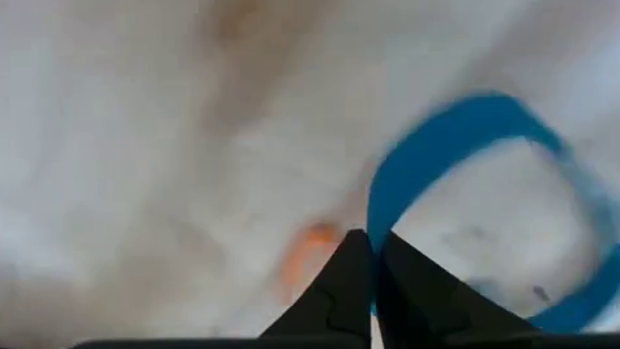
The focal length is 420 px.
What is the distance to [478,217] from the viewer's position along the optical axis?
0.521 feet

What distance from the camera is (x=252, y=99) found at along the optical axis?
0.369 feet

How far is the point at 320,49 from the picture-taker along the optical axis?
0.106 metres

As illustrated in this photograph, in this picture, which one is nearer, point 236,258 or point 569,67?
point 569,67

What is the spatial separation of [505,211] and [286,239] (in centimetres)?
8.4

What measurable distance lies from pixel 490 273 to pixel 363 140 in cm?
10.2

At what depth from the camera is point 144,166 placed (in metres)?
0.121

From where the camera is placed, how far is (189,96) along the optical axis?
4.29 inches

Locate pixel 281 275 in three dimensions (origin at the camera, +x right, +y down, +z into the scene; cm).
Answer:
(-1.1, 3.8, 16.1)

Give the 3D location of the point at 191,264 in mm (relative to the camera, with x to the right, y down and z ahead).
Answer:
(-42, 32, 150)

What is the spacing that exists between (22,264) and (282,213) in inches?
3.30

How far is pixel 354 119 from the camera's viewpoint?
0.121 metres

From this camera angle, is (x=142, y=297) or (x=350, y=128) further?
(x=142, y=297)

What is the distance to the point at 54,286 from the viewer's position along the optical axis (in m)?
0.146

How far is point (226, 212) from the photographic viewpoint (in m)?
0.137

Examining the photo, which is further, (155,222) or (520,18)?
(155,222)

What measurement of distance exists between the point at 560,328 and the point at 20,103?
25.3 cm
